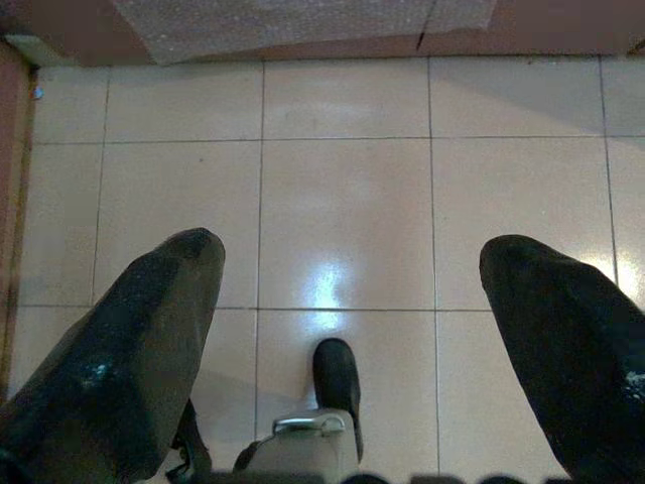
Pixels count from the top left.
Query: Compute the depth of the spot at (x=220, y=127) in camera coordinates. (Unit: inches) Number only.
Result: 28.8
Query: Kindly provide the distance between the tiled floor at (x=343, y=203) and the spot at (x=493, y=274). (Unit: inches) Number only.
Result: 23.8
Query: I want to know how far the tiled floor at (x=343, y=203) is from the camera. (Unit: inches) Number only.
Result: 27.5
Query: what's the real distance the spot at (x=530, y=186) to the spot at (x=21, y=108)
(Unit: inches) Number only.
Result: 36.1
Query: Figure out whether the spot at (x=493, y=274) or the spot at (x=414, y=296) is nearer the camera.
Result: spot at (x=493, y=274)
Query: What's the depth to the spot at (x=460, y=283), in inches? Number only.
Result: 26.1
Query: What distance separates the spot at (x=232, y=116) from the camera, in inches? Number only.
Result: 28.9
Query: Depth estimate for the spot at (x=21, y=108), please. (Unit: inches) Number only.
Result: 29.0
